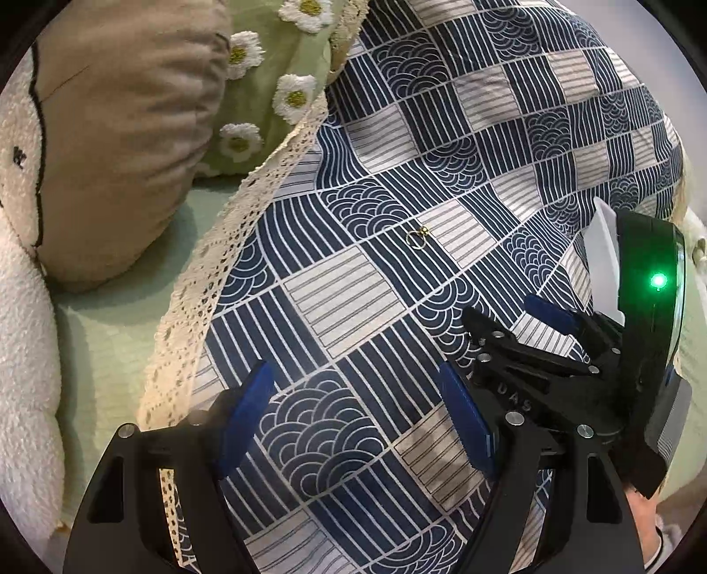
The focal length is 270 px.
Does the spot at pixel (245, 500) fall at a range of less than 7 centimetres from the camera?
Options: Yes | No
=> No
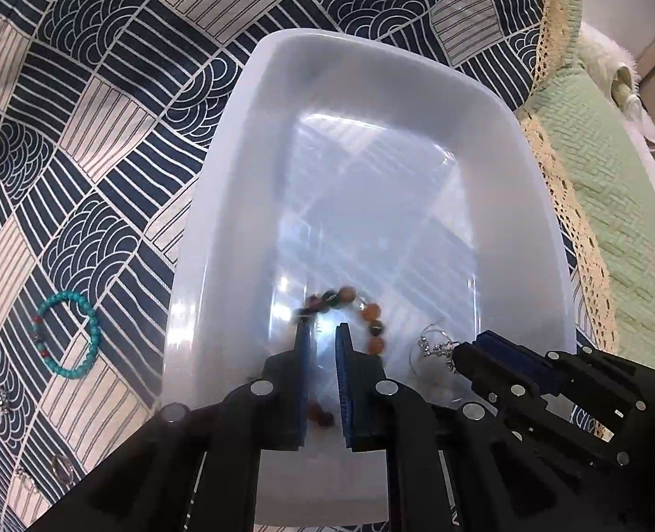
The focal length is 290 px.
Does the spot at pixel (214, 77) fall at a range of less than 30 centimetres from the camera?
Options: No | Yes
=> Yes
